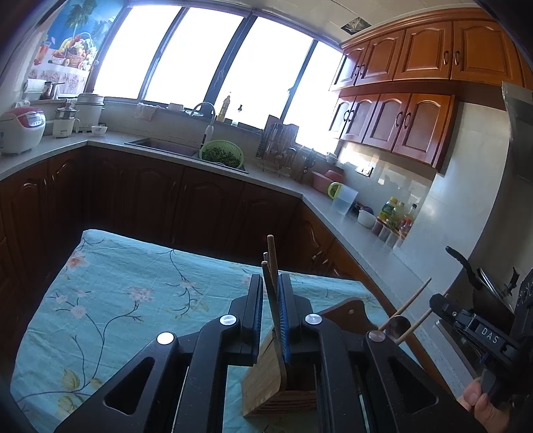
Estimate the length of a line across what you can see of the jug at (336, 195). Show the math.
Real span ≈ 16.6 cm
Edge pixels: (327, 191), (352, 204)
Apparent span = √((352 − 327)² + (204 − 191)²) = 28 px
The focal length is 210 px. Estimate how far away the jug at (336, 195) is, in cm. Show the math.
Distance = focal length × real span / apparent span = 210 × 16.6 / 28 = 124.5 cm
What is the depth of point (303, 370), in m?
0.16
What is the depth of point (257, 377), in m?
0.18
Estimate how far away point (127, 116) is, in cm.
118.3
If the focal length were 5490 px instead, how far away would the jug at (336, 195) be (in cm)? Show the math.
Distance = focal length × real span / apparent span = 5490 × 16.6 / 28 = 3254.8 cm
